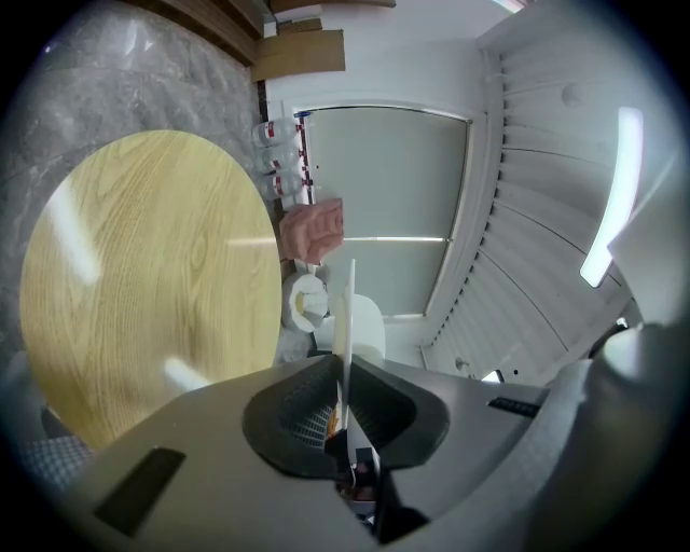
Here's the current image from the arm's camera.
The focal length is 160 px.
1. I want the depth gap: how far behind the point at (237, 355) is the point at (398, 243) in metres? Tell me briefly.
Roughly 2.04 m.
2. I want the depth gap: how far behind the point at (437, 263) is the point at (401, 353) in metres? Tell me briefly.
Roughly 0.90 m.
3. I want the depth gap: how far behind the point at (293, 165) is the point at (352, 210) in metres? Tell me briefly.
Roughly 0.59 m.
4. please estimate depth for the point at (304, 235)
(Unit: metres) Tell me briefly.
Depth: 1.74 m.
